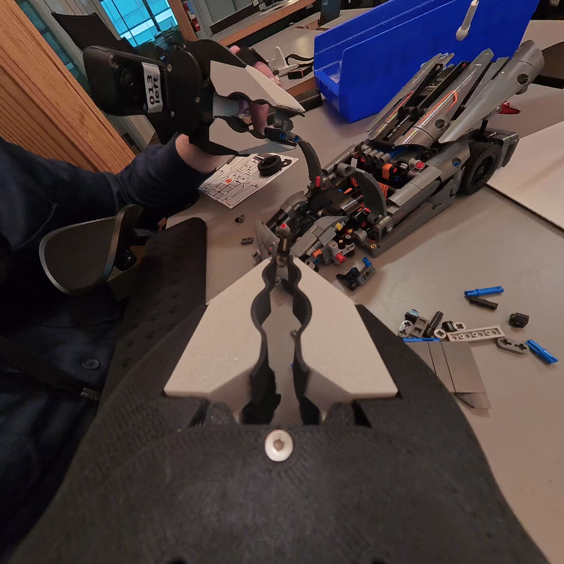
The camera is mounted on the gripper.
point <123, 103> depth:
20.9 centimetres
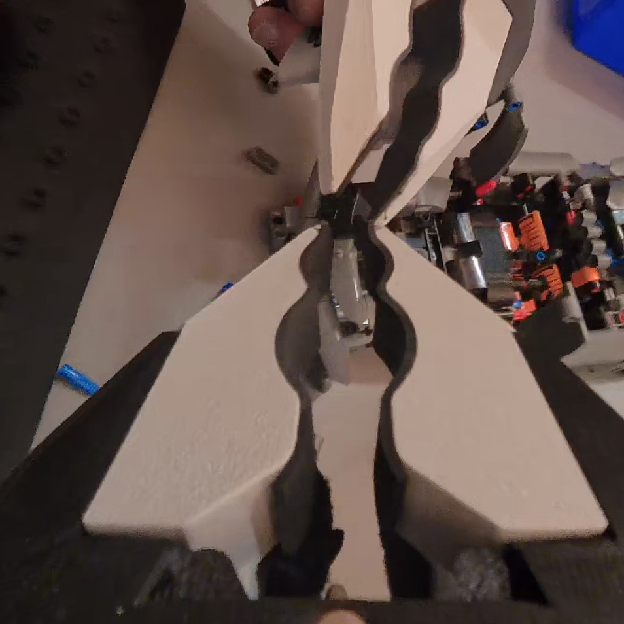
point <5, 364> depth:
19.9 centimetres
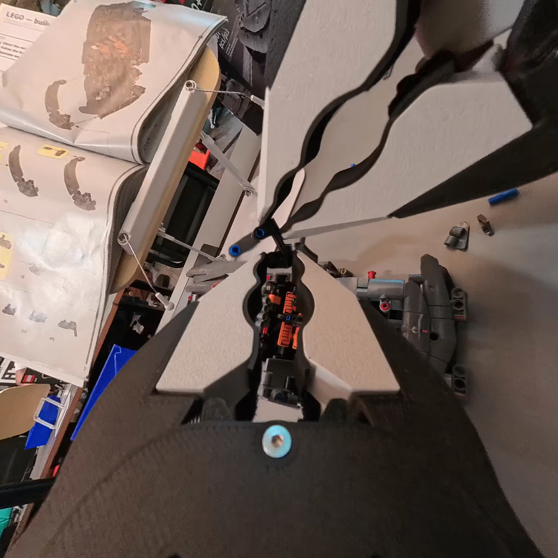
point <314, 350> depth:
7.4 centimetres
